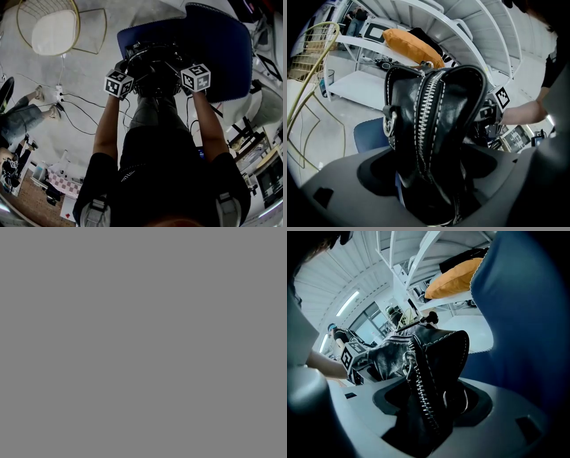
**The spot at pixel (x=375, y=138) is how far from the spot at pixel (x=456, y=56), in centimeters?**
125.5 cm

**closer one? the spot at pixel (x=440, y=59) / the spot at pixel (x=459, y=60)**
The spot at pixel (x=440, y=59)

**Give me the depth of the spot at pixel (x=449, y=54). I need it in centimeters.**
79.9 cm

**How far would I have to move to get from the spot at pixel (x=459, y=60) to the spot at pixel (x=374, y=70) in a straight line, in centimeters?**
135.5 cm

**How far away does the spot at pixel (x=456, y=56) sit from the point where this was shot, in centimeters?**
77.2 cm

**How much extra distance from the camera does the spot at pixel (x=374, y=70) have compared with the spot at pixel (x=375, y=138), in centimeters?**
59.7 cm

